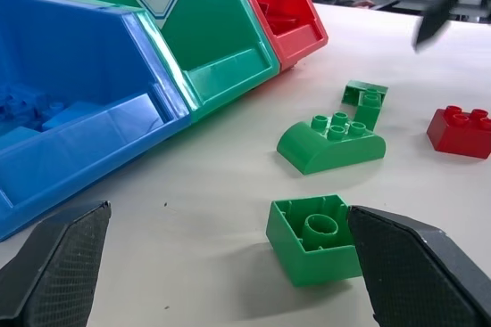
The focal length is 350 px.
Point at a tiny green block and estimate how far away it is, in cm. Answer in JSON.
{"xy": [309, 236], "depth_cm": 13.4}
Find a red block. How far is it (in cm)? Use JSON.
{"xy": [456, 132], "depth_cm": 22.2}
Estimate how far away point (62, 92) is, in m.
0.239
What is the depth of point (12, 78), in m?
0.259
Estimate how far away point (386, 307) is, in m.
0.082
